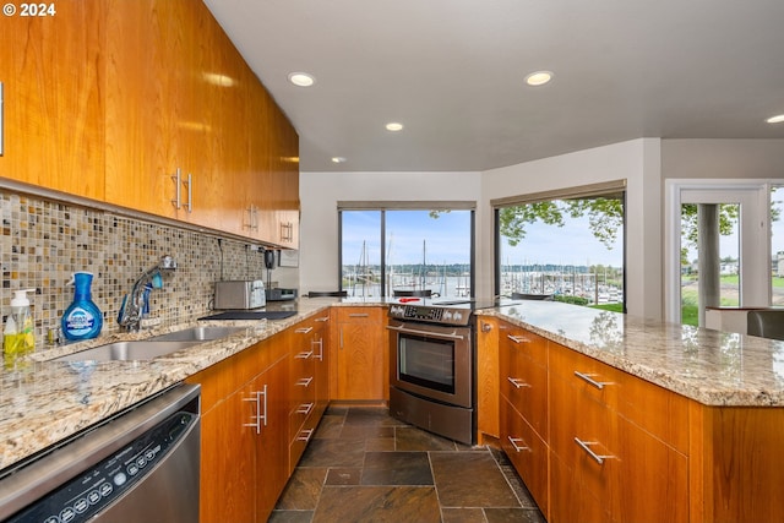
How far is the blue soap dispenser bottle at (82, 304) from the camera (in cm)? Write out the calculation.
Opposite edges: (81, 271), (81, 341)
Real size ≈ 24.7 cm
Apparent size = 341 − 271 = 70 px
Focal length ≈ 360 px
Depth = focal length × real size / apparent size = 360 × 24.7 / 70 = 127.0 cm
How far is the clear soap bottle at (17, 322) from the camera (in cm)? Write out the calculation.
Opposite edges: (15, 290), (15, 362)
Real size ≈ 20.7 cm
Apparent size = 362 − 290 = 72 px
Depth = focal length × real size / apparent size = 360 × 20.7 / 72 = 103.5 cm
